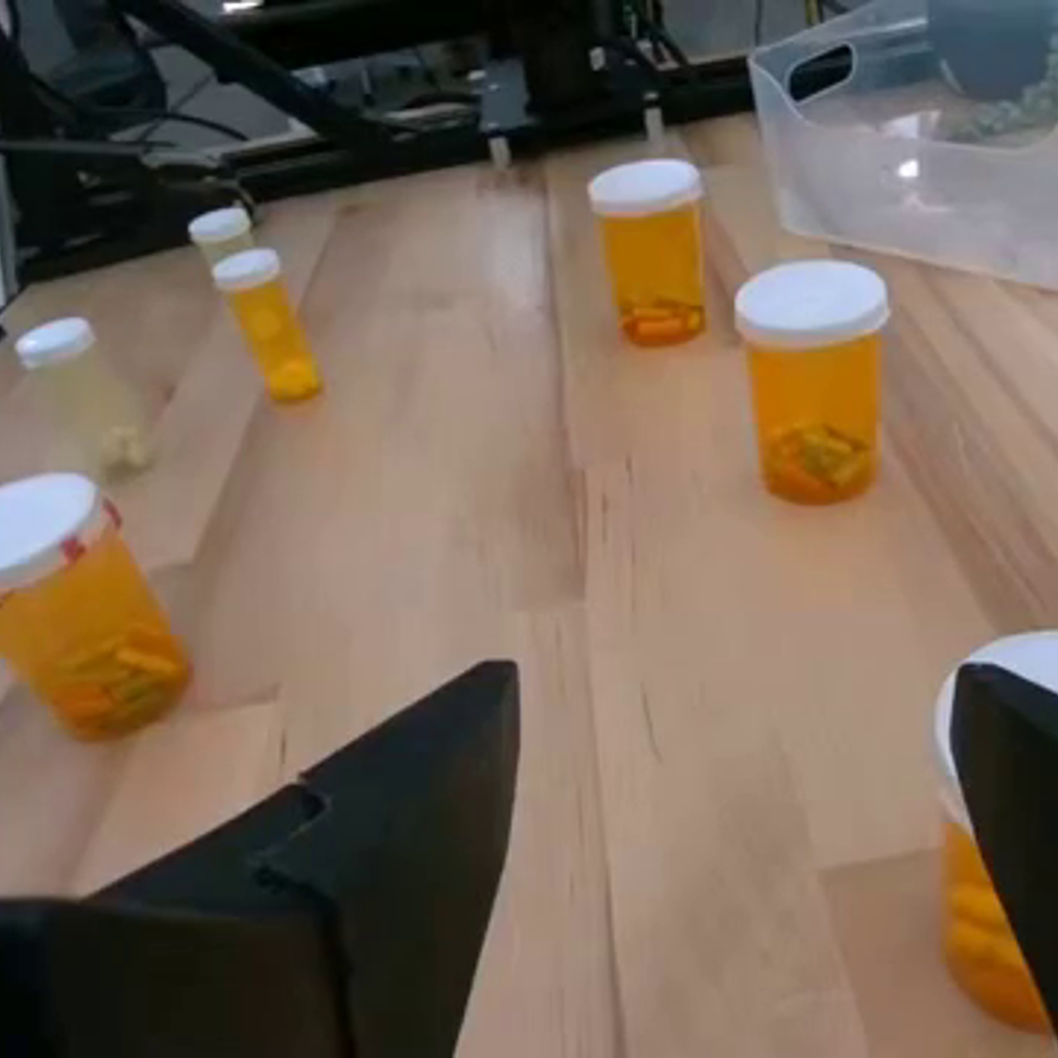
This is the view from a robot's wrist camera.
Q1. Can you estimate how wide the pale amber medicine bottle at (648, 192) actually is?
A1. 38 mm

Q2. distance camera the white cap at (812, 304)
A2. 279 mm

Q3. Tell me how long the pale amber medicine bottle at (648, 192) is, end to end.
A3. 73 mm

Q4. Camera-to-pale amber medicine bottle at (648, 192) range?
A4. 373 mm

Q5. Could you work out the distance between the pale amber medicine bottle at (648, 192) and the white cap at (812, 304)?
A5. 126 mm

